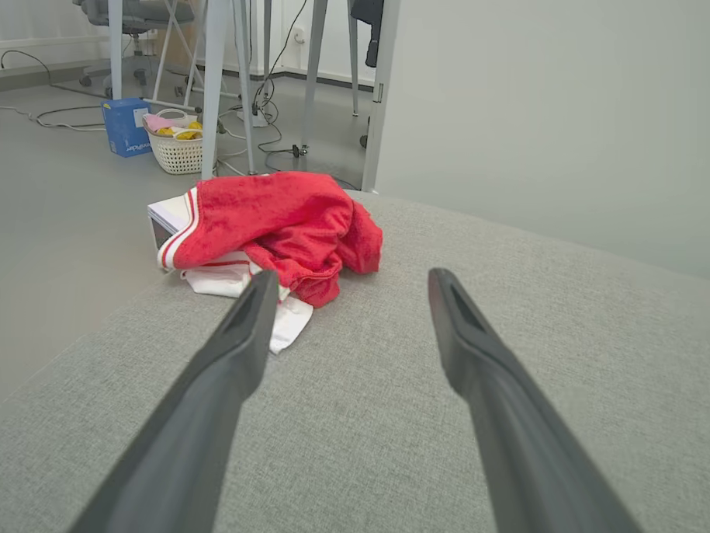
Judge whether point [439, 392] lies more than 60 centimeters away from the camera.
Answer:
No
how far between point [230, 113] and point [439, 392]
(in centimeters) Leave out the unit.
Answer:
209.4
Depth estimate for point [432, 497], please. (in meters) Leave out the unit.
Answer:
0.206
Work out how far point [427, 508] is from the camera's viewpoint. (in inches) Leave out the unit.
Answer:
8.0
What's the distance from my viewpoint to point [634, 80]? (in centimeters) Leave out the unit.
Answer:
52.8
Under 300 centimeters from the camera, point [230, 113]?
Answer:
Yes
